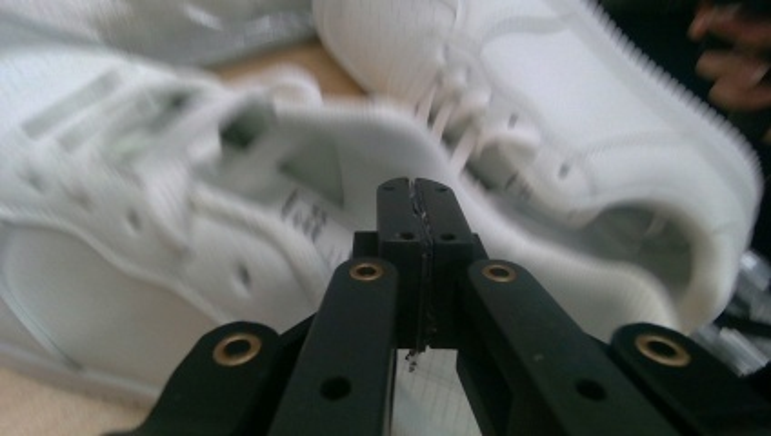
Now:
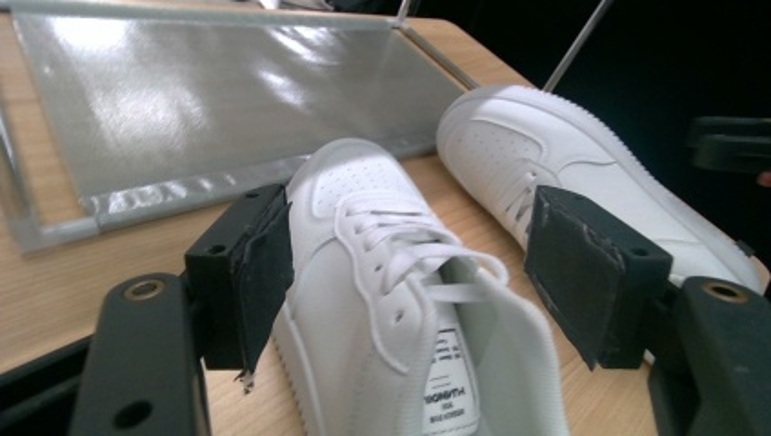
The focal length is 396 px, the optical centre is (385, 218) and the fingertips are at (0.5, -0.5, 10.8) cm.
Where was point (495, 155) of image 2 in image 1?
[391, 31]
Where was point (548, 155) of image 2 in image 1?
[464, 22]
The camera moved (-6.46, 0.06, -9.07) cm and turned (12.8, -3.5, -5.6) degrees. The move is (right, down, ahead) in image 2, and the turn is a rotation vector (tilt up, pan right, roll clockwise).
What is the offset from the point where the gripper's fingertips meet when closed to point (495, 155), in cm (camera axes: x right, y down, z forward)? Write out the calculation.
Match in image 1: (391, 31)
Lens distortion: small
With the camera's turn undone = (391, 31) rotated by (-12.8, 3.5, 5.6) degrees = (427, 132)
Parallax in x = 427 - 495 = -68 px
Pixels from centre = 427 - 385 = 42 px
Depth = (focal length × move right - pixels from centre × move ahead) / parallax = (396 × (-6.46) - 42 × (-9.07)) / (-68) = (-2558.16 - (-380.94)) / (-68) = -2177.22 / (-68) = 32.0 cm
Right of the camera = (x - centre x) × depth / focal length = (495 - 385) × 32.0 / 396 = 8.9 cm
Down from the camera = (y - centre y) × depth / focal length = (155 - 218) × 32.0 / 396 = -5.1 cm
From the fingertips = (right, down, depth) - fingertips = (8.9, -5.1, 32.0) - (0.5, -0.5, 10.8) = (8.4, -4.6, 21.2) cm
If I closed now, would that point be between the fingertips? no
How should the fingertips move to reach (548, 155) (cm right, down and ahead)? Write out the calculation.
Match in image 1: (464, 22)
Lens distortion: small
With the camera's turn undone = (464, 22) rotated by (-12.8, 3.5, 5.6) degrees = (496, 130)
Parallax in x = 496 - 548 = -52 px
Pixels from centre = 496 - 385 = 111 px
Depth = (focal length × move right - pixels from centre × move ahead) / parallax = (396 × (-6.46) - 111 × (-9.07)) / (-52) = (-2558.16 - (-1006.77)) / (-52) = -1551.39 / (-52) = 29.8 cm
Right of the camera = (x - centre x) × depth / focal length = (548 - 385) × 29.8 / 396 = 12.3 cm
Down from the camera = (y - centre y) × depth / focal length = (155 - 218) × 29.8 / 396 = -4.7 cm
From the fingertips = (right, down, depth) - fingertips = (12.3, -4.7, 29.8) - (0.5, -0.5, 10.8) = (11.8, -4.2, 19.0) cm
If I closed now, would that point be between the fingertips? no
